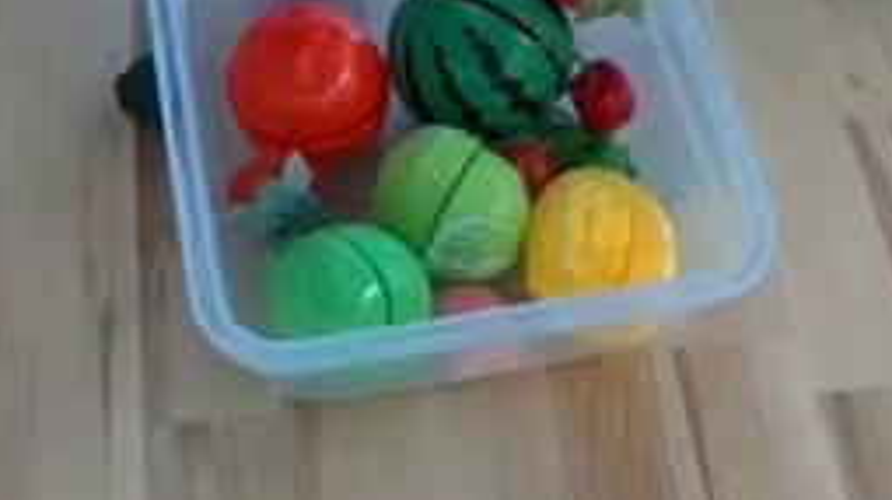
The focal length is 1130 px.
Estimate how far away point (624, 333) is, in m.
0.382
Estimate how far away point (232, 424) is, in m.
0.382
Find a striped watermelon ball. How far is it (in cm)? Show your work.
Pixel: (480, 36)
Opposite edges: (390, 48), (575, 48)
Span in pixels = 575 − 390 = 185 px
Actual span ≈ 6.4 cm
Depth = focal length × actual span / span in pixels = 1130 × 6.4 / 185 = 39.1 cm
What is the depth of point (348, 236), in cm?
36.9
